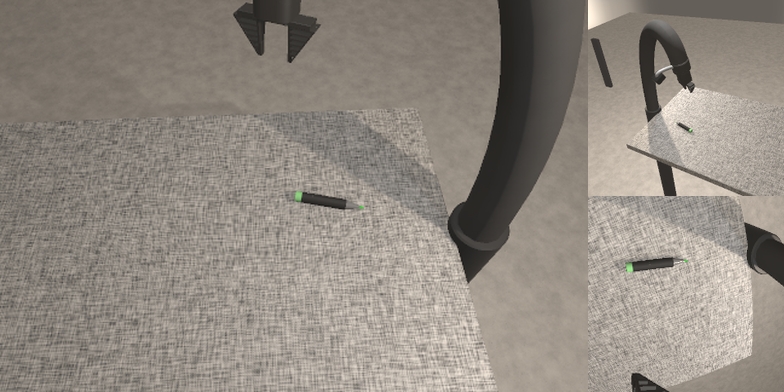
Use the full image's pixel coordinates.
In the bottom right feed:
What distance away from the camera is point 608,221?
32.9 cm

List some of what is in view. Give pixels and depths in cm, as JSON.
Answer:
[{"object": "marker", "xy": [653, 264], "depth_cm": 37.3}]

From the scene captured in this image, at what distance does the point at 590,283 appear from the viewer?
1.206ft

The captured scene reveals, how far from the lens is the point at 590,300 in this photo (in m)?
0.383

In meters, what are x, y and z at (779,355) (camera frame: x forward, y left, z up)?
(2.313, -1.110, -0.655)

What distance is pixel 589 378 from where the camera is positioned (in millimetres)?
478

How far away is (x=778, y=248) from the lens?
0.384 meters

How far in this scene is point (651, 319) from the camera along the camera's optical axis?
1.465ft

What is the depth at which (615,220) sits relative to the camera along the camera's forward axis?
33.2 centimetres

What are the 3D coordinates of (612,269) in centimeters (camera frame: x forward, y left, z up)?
(37.0, 13.0, 4.4)

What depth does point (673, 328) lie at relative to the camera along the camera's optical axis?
47.6 cm
